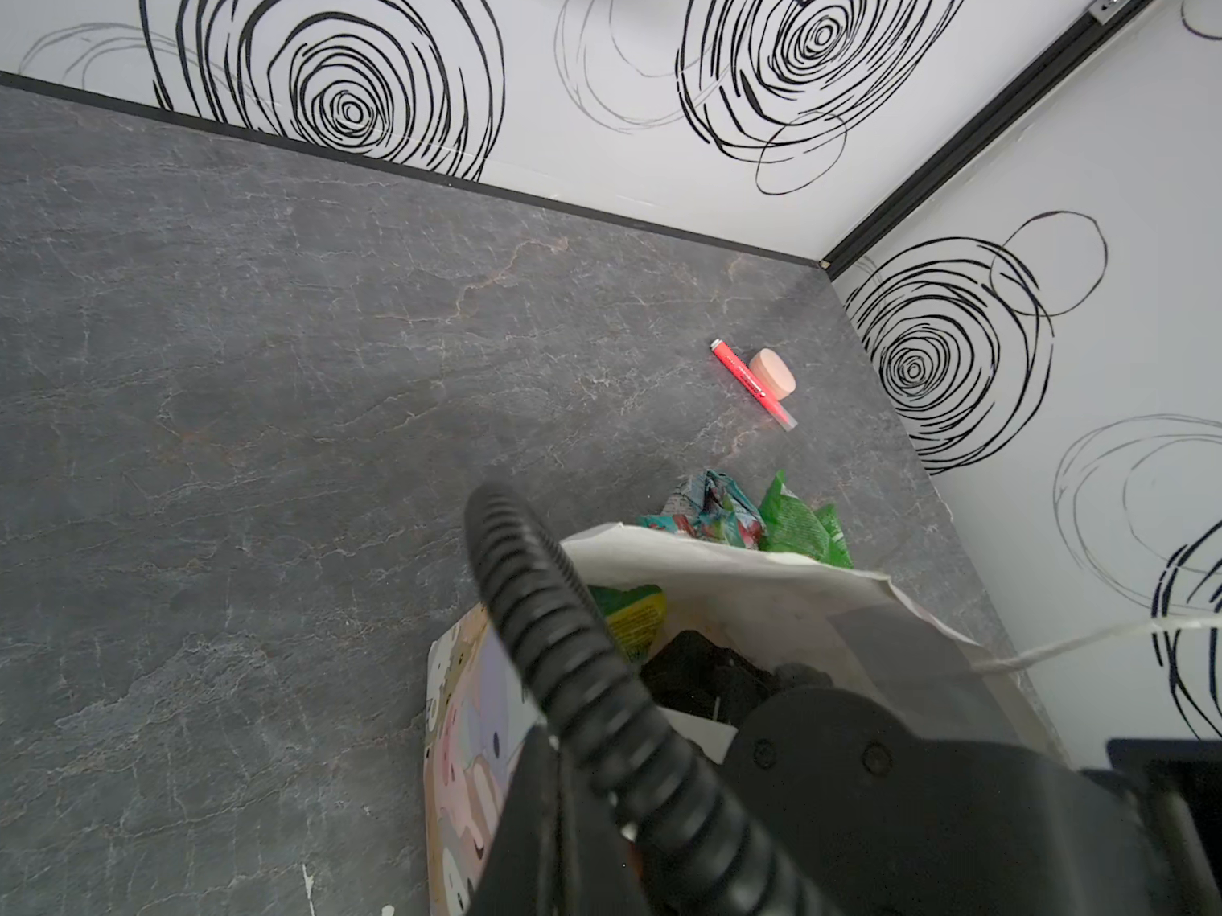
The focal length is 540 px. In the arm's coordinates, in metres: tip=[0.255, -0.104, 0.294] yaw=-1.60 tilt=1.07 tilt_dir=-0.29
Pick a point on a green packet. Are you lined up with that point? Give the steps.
Green packet: pixel (797, 528)
Where the gripper would land if lowered straight down: (350, 774)
Error right in the image: about 0.338 m
Error up in the image: about 0.177 m
Image right, in the arm's axes = (cos(yaw), sin(yaw)) = (cos(-1.60), sin(-1.60)) = (-0.029, -1.000)
Image up, in the arm's axes = (-sin(yaw), cos(yaw)) = (1.000, -0.029)
Move = error right * image right + error up * image up = 0.338 * (-0.029, -1.000) + 0.177 * (1.000, -0.029) = (0.167, -0.343) m
Target = tip + move = (0.255, -0.104) + (0.167, -0.343) = (0.422, -0.447) m
Distance to move = sqrt(0.167^2 + (-0.343)^2) = 0.381 m
Lined up (within 0.02 m)? 0.381 >= 0.02, so no
